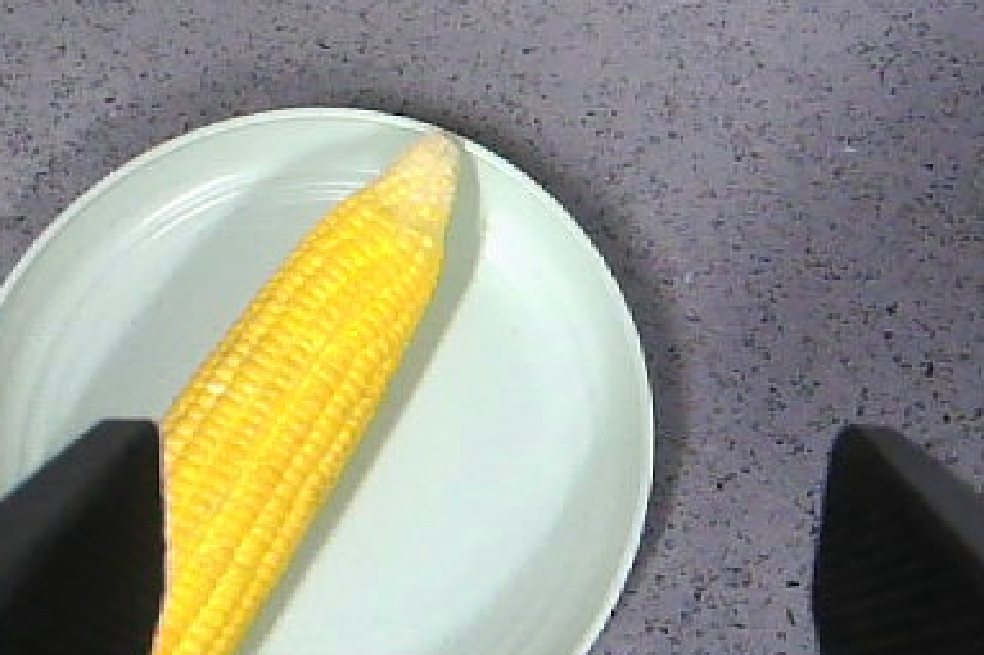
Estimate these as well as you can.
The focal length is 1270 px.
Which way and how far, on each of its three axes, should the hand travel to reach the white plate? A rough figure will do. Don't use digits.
One centimetre to the left, fifteen centimetres down, eighteen centimetres forward.
